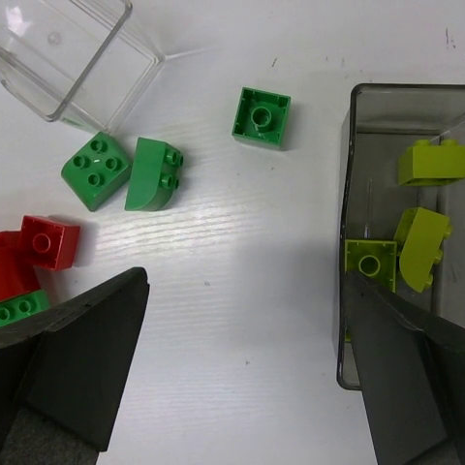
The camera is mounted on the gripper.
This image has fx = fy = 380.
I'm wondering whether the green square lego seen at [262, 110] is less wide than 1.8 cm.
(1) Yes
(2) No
2
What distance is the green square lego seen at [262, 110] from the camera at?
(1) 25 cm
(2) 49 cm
1
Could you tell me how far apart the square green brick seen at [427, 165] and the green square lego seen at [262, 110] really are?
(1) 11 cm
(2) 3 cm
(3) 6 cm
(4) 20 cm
1
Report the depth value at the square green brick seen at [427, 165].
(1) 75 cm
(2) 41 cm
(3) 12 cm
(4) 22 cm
4
